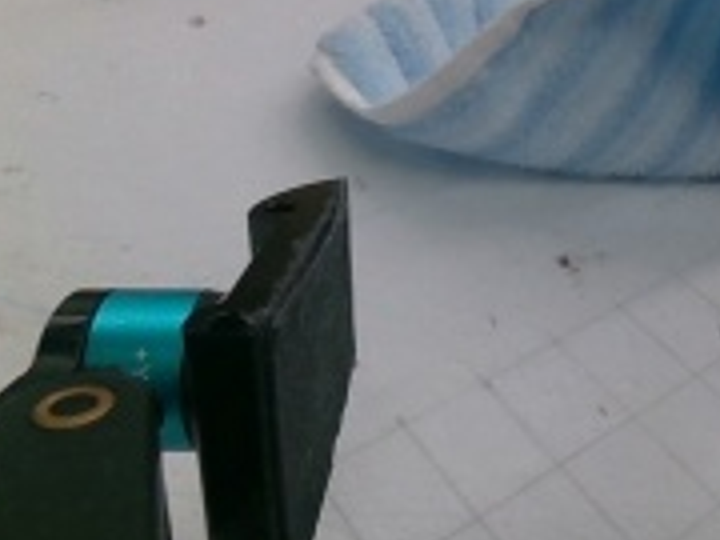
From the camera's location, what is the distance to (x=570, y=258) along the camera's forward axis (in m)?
0.208

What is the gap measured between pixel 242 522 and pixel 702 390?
0.130 m

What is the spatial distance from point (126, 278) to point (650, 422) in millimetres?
118

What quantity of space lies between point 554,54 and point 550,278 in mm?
57

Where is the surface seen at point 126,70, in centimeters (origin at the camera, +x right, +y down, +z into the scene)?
(-6.9, -6.1, 26.9)

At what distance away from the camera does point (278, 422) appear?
75 mm

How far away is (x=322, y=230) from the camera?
9.2cm

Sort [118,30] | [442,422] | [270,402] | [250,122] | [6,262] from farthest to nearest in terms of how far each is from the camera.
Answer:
[118,30] > [250,122] > [6,262] > [442,422] > [270,402]

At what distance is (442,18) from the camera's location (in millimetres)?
268

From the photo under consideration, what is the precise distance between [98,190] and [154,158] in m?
0.018

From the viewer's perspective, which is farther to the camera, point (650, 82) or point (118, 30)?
point (118, 30)

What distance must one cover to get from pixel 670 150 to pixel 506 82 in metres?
0.049

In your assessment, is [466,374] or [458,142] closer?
[466,374]

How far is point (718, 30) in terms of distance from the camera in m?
0.209

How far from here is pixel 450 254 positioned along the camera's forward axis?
20.9 cm

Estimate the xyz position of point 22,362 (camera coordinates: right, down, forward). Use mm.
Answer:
(-67, 18, 187)

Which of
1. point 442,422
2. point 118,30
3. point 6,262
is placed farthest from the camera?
point 118,30

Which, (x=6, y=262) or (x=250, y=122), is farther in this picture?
(x=250, y=122)

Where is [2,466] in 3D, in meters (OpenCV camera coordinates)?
(-0.024, 0.013, 0.064)

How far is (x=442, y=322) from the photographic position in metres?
0.193

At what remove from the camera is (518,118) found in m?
0.220

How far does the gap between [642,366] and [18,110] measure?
0.598ft

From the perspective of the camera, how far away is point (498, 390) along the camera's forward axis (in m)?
0.179
